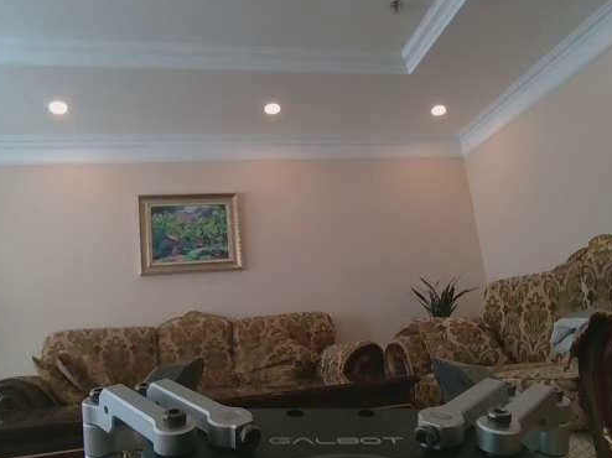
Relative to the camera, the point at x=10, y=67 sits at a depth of 2.91 m.
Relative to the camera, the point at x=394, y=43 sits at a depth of 3.35 m.
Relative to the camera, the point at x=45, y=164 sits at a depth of 3.70 m.
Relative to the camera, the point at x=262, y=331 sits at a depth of 3.40 m.
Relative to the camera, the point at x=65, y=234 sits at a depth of 3.58 m.
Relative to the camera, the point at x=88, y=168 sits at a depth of 3.77 m.
